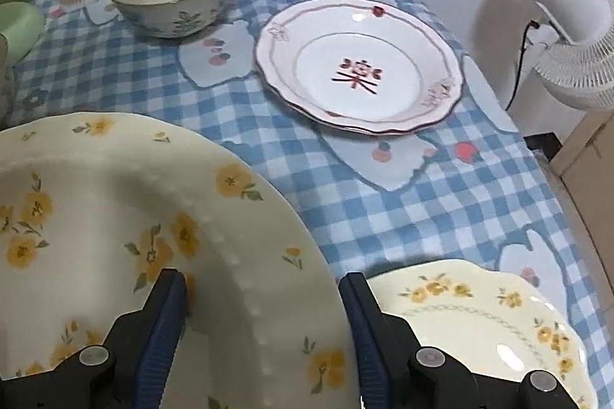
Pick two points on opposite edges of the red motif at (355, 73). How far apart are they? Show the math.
Real span ≈ 3.7 cm
Edges: (338, 67), (378, 81)
Span in pixels = √((378 - 338)² + (81 - 67)²) = 42 px
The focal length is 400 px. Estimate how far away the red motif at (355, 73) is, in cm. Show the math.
Depth = focal length × real span / span in pixels = 400 × 3.7 / 42 = 35.2 cm
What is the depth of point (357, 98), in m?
0.32
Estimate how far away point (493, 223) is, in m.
0.25
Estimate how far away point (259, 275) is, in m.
0.11
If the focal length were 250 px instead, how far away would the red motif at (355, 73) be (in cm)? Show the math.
Depth = focal length × real span / span in pixels = 250 × 3.7 / 42 = 22.0 cm
